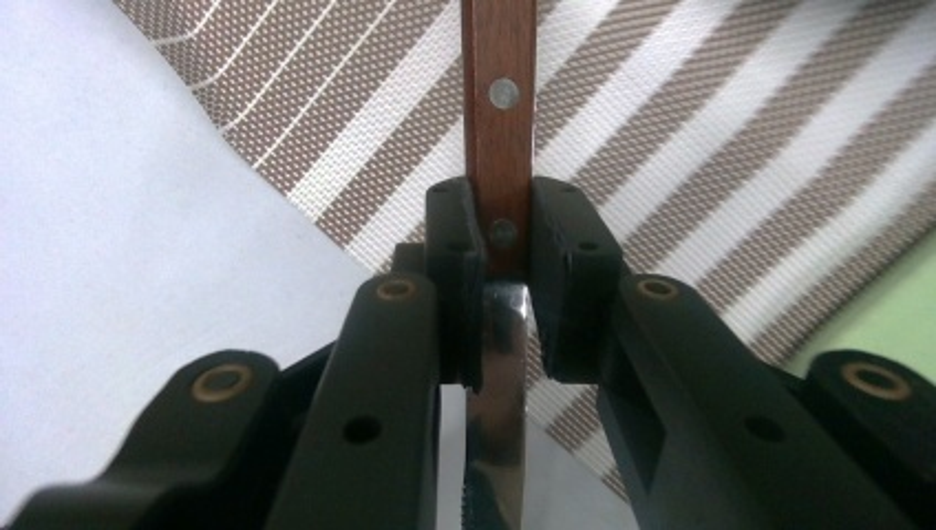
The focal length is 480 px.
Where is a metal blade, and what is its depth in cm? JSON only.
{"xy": [495, 442], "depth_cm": 11.0}
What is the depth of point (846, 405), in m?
0.059
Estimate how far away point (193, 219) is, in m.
0.143
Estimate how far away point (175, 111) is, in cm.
13.9
